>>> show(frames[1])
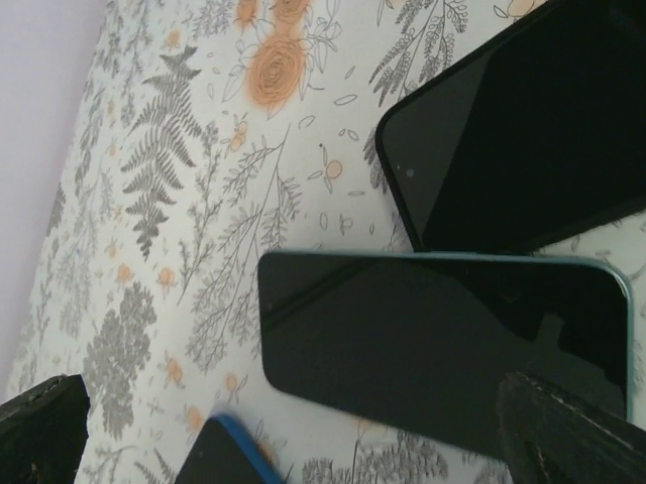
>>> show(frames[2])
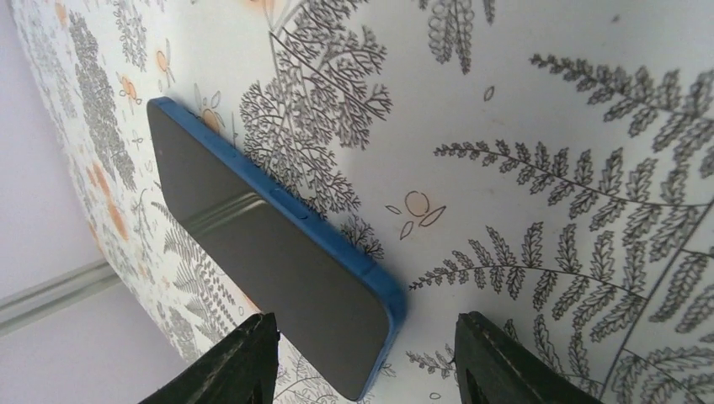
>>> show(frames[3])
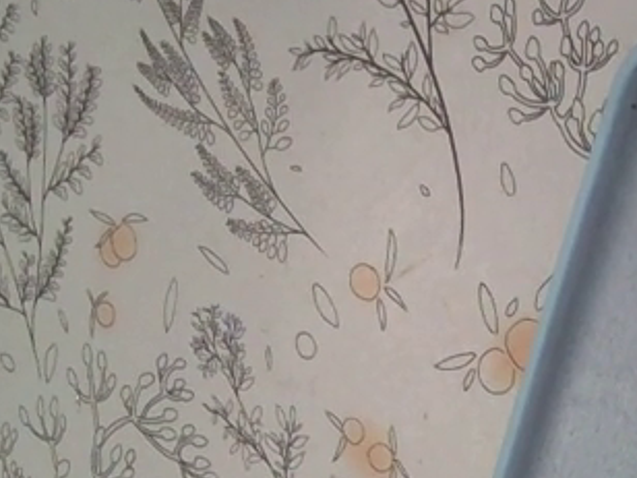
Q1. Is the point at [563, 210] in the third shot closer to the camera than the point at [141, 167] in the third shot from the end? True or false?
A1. True.

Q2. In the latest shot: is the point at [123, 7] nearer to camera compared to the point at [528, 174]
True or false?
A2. False.

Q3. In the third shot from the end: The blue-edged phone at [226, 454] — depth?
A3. 0.227 meters.

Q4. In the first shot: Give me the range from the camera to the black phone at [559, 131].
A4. 0.153 meters.

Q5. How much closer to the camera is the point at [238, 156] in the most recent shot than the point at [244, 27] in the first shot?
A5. 0.046 meters.

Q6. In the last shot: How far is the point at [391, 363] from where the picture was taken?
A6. 0.201 meters.

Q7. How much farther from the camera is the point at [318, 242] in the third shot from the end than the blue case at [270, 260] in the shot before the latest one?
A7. 0.072 meters.

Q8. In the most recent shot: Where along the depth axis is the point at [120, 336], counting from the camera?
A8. 0.250 meters.

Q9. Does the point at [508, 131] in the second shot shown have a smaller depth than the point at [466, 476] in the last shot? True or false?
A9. True.

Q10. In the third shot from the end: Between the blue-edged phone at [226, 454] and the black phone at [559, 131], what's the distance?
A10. 0.212 meters.

